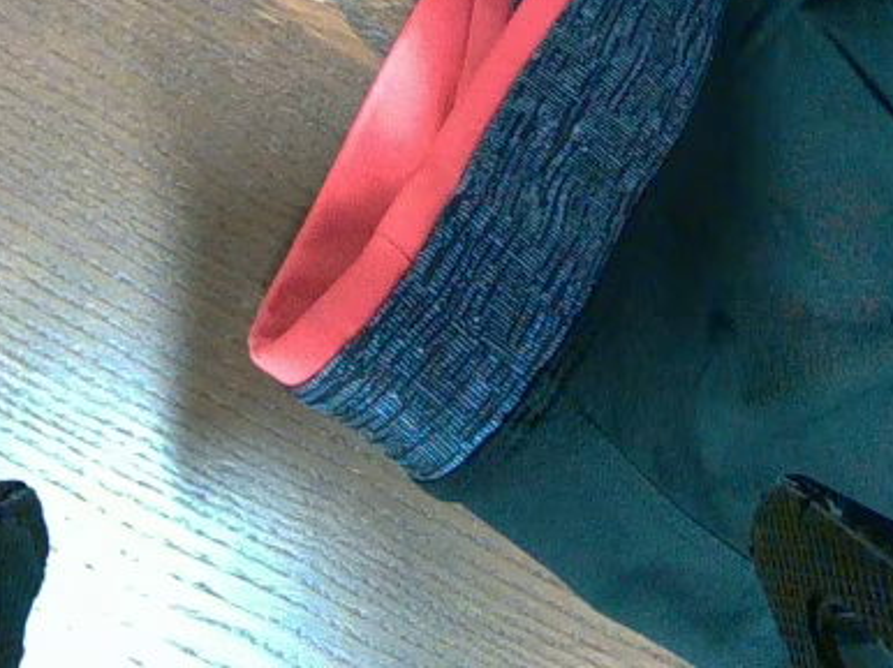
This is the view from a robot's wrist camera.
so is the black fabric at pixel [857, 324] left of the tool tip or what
No.
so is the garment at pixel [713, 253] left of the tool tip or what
No.
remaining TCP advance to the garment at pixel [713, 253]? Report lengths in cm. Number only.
8.5
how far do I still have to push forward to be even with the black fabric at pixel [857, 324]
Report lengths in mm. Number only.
79
